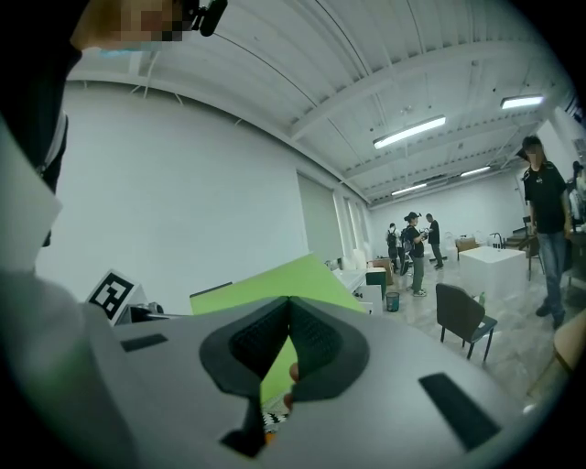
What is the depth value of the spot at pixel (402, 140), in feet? Approximately 6.3 feet.
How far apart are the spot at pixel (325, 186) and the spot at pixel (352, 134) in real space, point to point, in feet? Approximately 4.1 feet.
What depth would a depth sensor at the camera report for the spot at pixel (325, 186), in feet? Approximately 9.8 feet.
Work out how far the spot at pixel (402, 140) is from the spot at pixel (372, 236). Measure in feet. Approximately 10.7 feet.
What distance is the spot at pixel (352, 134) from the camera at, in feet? Approximately 6.2 feet.
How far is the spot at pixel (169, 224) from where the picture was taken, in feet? Approximately 2.5 feet.
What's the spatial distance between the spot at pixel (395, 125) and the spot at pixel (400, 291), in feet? Approximately 10.3 feet.
